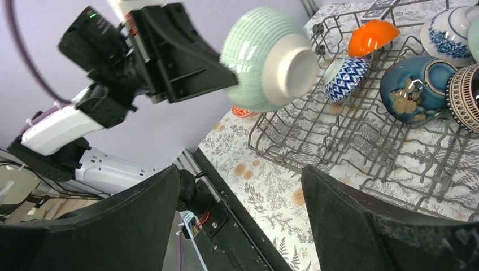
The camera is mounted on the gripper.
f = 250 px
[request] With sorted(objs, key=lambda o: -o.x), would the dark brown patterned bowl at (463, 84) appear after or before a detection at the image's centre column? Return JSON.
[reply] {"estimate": "before"}
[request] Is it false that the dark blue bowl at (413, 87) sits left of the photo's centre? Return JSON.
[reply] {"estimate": "yes"}
